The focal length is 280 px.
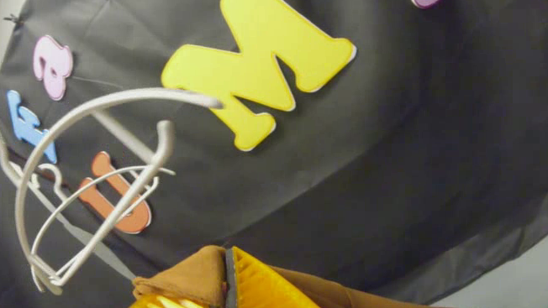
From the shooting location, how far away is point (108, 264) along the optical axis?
84.6cm

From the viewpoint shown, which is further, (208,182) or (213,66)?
(208,182)

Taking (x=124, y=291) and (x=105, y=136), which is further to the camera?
(x=124, y=291)

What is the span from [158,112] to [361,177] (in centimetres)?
52.0

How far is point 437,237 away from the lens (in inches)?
27.57

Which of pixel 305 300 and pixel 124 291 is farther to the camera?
pixel 124 291

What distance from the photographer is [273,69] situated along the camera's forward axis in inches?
20.50

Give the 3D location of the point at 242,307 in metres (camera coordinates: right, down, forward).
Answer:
(-0.009, 0.068, 0.089)

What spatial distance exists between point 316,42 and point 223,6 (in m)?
0.211

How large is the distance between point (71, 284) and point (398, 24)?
1.331 meters

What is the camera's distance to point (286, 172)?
0.626m

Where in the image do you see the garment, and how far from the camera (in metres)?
[196,275], 0.106 metres

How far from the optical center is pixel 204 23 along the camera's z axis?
1.659ft

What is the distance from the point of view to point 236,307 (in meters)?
0.088

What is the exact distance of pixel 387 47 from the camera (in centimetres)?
45.7

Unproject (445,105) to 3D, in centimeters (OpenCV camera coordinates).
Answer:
(38.1, -11.1, 49.6)

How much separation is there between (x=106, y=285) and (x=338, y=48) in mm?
1158

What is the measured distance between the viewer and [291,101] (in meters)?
0.547
